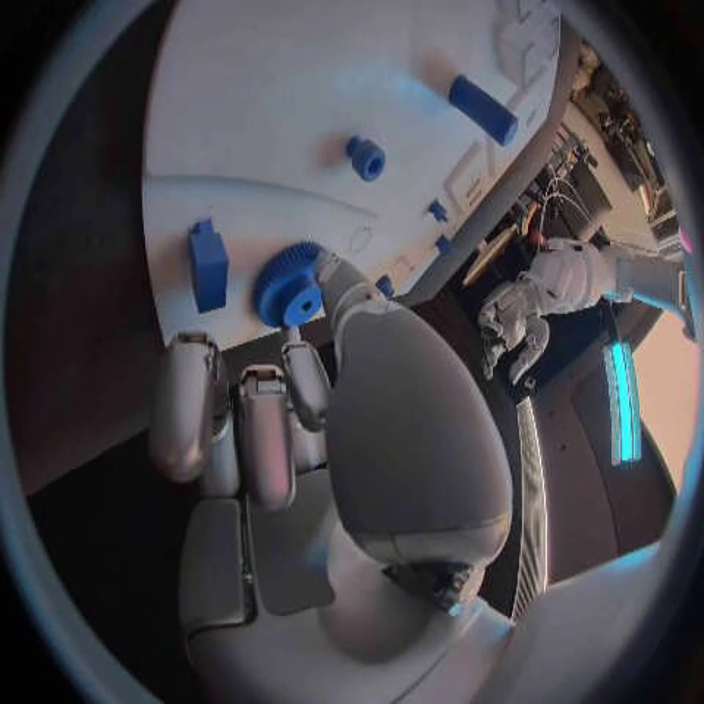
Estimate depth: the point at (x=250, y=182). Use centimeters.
Depth: 6.6 cm.
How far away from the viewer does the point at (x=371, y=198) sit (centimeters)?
Around 12.1 cm.
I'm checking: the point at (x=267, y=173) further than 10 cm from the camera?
no
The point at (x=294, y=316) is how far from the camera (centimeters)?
The point at (x=294, y=316) sits about 13.1 cm away.
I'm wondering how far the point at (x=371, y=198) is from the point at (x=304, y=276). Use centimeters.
Looks like 6.4 cm.
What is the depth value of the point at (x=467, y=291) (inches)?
I'd estimate 87.0 in.
